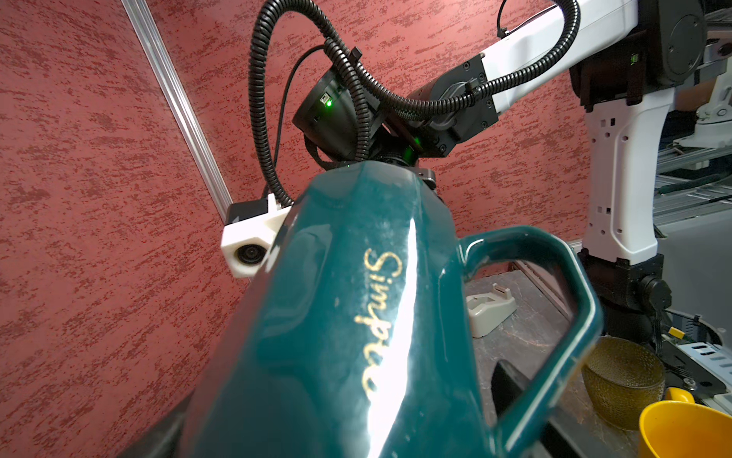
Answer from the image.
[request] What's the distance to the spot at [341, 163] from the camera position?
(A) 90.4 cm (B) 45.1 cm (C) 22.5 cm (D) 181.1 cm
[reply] C
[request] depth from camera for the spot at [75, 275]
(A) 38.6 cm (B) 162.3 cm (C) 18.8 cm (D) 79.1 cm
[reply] A
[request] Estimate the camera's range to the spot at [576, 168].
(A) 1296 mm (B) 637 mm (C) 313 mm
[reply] B
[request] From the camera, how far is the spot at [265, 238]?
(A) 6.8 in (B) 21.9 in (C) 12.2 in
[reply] A
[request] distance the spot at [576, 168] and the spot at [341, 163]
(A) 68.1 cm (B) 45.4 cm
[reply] A
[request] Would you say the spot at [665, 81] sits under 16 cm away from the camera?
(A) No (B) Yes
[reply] A
